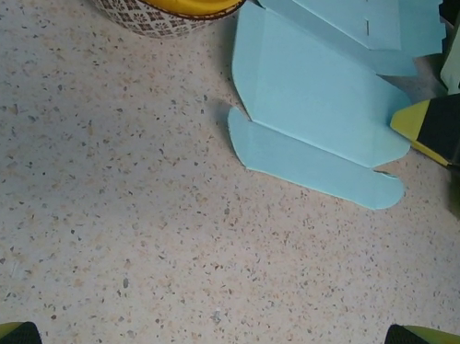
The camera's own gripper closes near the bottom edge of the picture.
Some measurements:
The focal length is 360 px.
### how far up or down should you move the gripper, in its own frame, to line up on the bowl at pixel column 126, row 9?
In the wrist view, the vertical jog that puts the tool tip in line with the bowl at pixel column 126, row 9 is 8.2 centimeters up.

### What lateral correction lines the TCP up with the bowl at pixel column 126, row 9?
The lateral move that lines the hand up with the bowl at pixel column 126, row 9 is 4.6 centimeters left.

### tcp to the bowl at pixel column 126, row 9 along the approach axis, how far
Depth-wise, along the approach, the bowl at pixel column 126, row 9 lies in front of the fingers by 14.4 centimeters.

